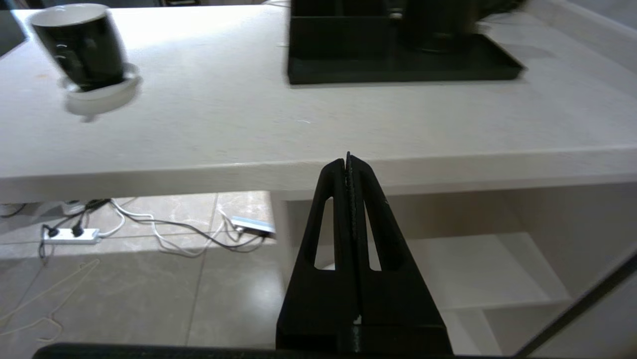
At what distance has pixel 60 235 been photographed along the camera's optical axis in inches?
50.33

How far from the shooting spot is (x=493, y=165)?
13.87 inches

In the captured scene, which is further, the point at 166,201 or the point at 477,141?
the point at 166,201

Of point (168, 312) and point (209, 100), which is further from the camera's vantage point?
point (168, 312)

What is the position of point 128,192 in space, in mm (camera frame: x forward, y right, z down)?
(333, -200, 11)

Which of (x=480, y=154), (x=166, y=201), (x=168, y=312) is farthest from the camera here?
(x=166, y=201)

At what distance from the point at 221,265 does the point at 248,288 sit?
15.0 centimetres

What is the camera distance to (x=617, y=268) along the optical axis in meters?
0.55

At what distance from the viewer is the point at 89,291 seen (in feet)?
3.72

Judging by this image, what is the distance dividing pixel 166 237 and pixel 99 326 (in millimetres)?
371

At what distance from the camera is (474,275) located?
0.68m

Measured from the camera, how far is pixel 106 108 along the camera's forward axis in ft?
1.34

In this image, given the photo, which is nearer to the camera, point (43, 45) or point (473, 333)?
point (43, 45)

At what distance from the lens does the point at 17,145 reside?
35.2 centimetres

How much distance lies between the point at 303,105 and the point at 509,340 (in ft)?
2.80

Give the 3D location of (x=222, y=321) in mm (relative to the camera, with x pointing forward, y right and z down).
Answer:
(1067, -328, 464)

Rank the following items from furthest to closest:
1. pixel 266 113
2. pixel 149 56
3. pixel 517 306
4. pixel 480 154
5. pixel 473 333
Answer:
pixel 473 333
pixel 517 306
pixel 149 56
pixel 266 113
pixel 480 154

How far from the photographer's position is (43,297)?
1.12 metres

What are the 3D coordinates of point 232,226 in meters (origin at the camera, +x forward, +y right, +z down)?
(1.333, -0.365, 0.186)

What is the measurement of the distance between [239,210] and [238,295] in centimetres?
39.8

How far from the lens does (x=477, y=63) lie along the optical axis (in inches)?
19.59

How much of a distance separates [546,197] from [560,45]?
31.8cm

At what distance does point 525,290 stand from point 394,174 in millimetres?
527
